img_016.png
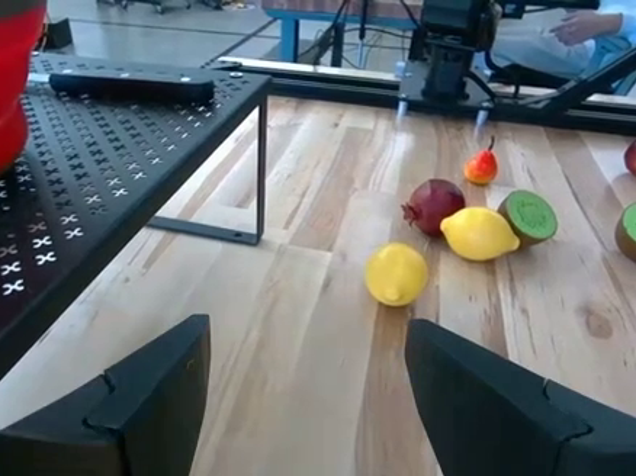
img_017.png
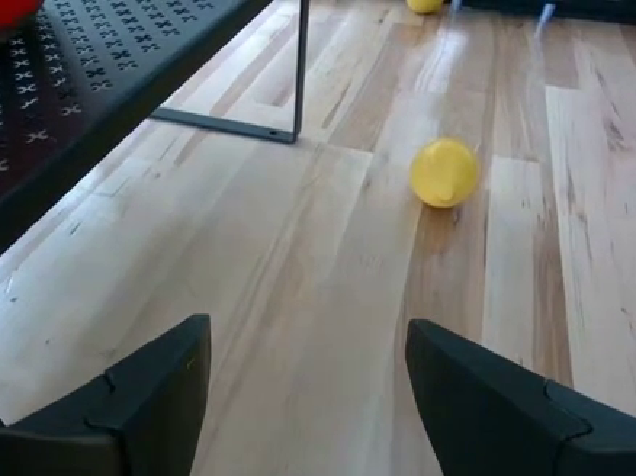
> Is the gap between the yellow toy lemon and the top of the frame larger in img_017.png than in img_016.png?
No.
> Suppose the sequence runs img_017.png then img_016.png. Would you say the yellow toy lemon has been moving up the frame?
No.
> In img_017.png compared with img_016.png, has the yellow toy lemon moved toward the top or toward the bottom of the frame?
Toward the top.
